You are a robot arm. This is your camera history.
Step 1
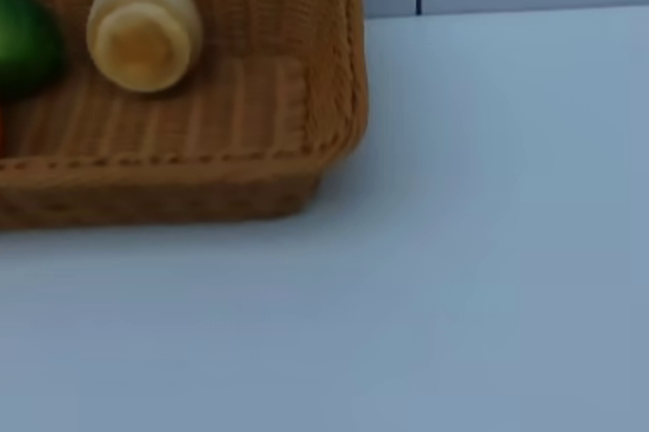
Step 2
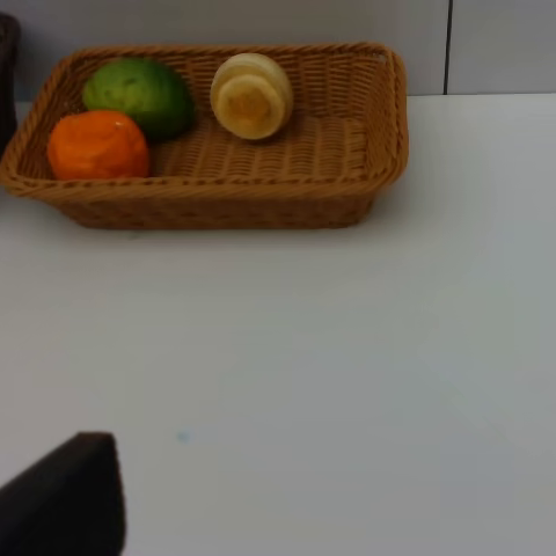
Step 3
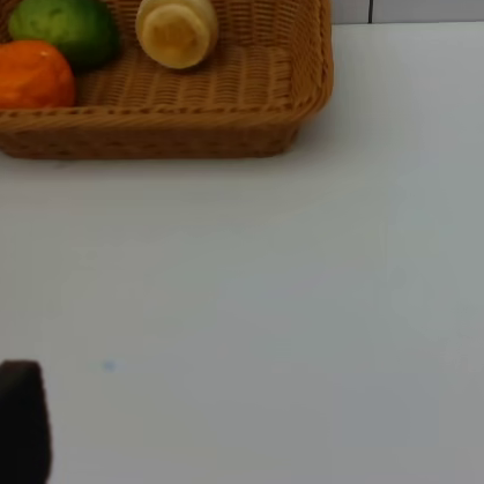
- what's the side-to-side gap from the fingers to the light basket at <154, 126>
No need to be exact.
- For the fingers to line up with the light basket at <154, 126>, the hand should shift 10 centimeters to the left.
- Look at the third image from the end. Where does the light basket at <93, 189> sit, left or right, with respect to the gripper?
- Measured against the claw, the light basket at <93, 189> lies left.
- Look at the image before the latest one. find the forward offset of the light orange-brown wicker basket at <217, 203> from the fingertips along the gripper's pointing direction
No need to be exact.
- Along the gripper's pointing direction, the light orange-brown wicker basket at <217, 203> lies ahead of the fingertips by 40 centimeters.
